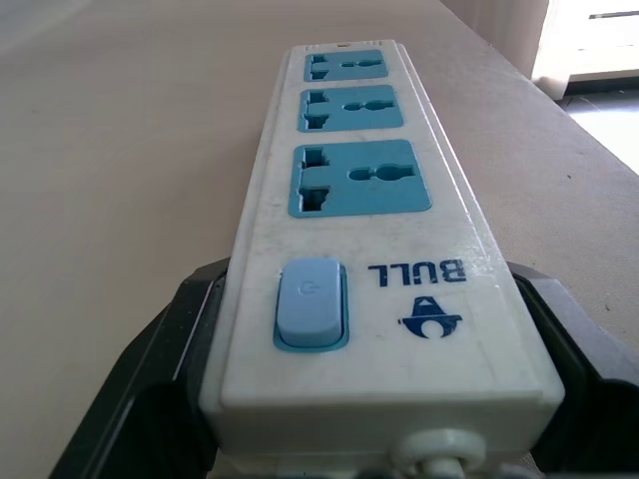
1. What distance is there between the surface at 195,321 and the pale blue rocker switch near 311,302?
approximately 0.021 m
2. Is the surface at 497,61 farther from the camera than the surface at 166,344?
yes
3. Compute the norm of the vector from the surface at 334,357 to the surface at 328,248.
approximately 0.024 m
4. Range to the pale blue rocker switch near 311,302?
approximately 0.066 m
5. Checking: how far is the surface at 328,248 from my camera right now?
approximately 0.079 m
